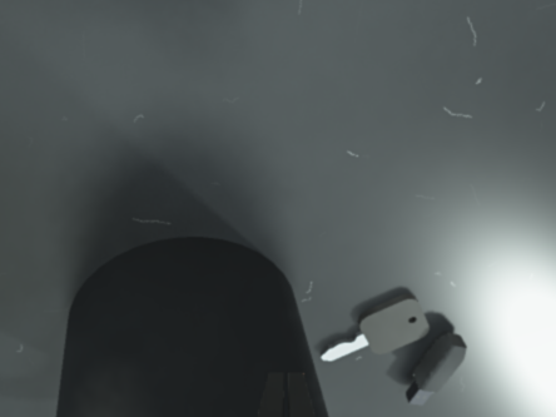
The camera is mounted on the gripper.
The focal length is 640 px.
If I drew a straight line from the mug at x=182, y=342 to the plug at x=436, y=367, how long would it be? Answer: 142 mm
If I drew a straight line from the spot at x=451, y=232 to the spot at x=470, y=189, how long would it be? Answer: 21 mm
If I drew a straight line from the key at x=383, y=328 to the spot at x=328, y=41, how long would it be? Answer: 134 mm
If I drew a straight line from the spot at x=184, y=174 to the spot at x=405, y=370, how long would it be? Answer: 153 mm
If I drew a straight line from the spot at x=274, y=298 to the spot at x=193, y=157, how long would it be? Answer: 58 mm
Can you tell how far the mug at x=182, y=342 is from the camera? Answer: 193 mm
Depth to the key at x=383, y=328, please. Answer: 278 mm
distance camera the plug at x=436, y=367 Answer: 288 mm
